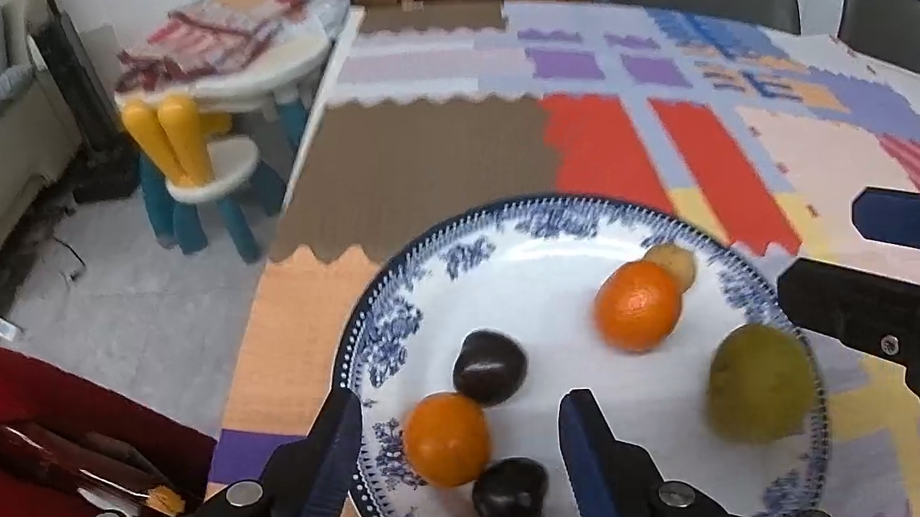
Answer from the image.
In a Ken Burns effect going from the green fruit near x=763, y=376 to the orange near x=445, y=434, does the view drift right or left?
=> left
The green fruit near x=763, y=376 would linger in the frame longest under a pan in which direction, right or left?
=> right
